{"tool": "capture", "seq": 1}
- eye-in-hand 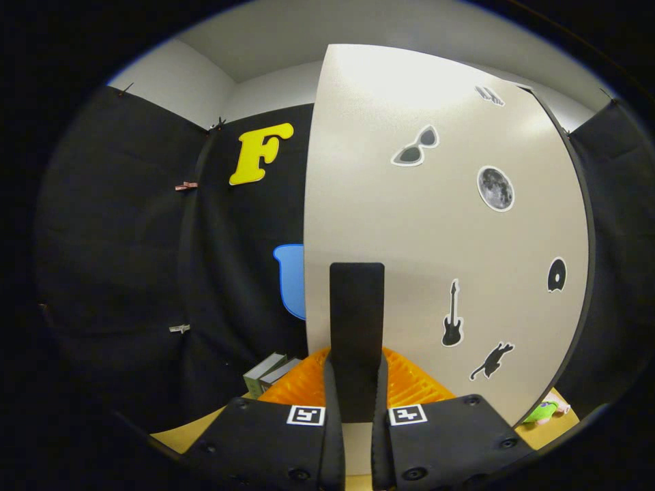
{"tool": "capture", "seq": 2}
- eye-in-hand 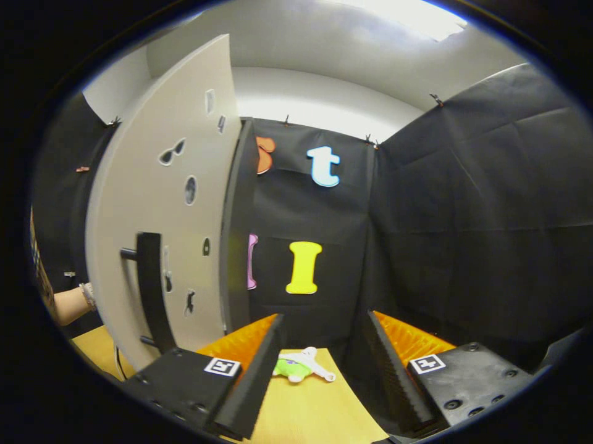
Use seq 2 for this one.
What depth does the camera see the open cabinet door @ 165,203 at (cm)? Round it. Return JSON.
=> {"result_cm": 20}
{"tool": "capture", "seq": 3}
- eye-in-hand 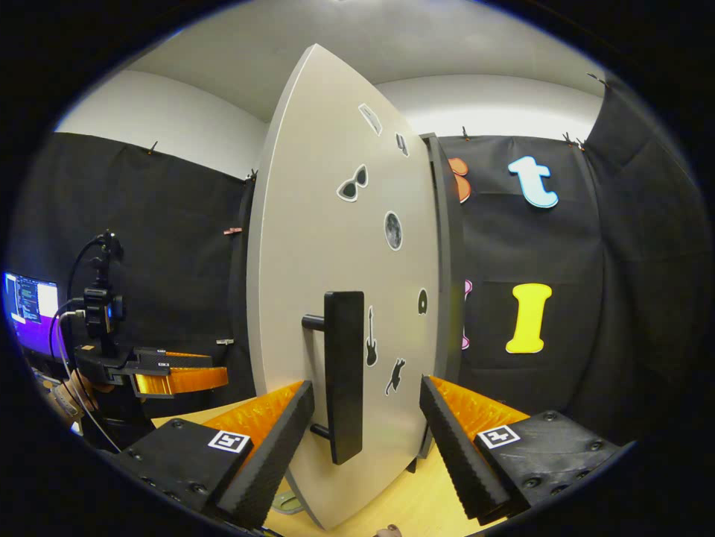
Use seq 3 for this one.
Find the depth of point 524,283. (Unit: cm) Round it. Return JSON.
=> {"result_cm": 75}
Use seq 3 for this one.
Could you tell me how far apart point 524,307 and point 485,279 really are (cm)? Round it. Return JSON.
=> {"result_cm": 21}
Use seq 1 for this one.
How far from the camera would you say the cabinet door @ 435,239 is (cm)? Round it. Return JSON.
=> {"result_cm": 14}
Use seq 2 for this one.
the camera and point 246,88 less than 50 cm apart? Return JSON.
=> {"result": false}
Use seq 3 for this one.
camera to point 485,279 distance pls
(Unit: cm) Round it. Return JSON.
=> {"result_cm": 81}
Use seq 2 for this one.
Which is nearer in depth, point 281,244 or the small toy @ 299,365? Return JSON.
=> {"result": "small toy @ 299,365"}
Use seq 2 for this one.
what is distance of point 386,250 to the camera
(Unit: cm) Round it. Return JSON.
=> {"result_cm": 89}
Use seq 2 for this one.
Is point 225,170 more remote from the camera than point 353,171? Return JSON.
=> {"result": false}
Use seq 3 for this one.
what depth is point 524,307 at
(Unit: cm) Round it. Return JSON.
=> {"result_cm": 74}
